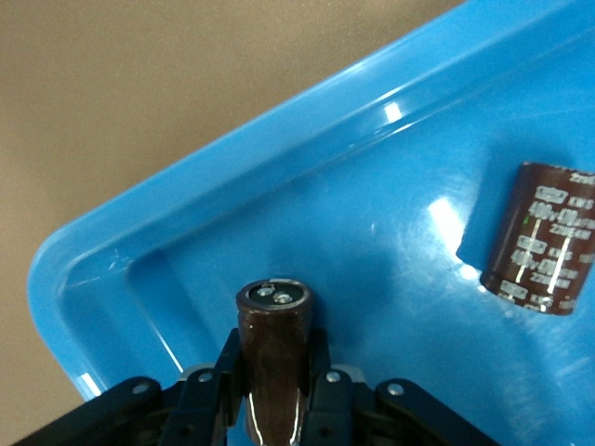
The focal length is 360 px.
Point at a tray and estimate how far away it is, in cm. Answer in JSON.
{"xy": [364, 190], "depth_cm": 14.0}
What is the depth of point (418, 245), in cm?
14.3
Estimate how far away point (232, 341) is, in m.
0.148
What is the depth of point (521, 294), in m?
0.117
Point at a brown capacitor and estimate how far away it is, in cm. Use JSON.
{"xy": [544, 248], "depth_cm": 11.2}
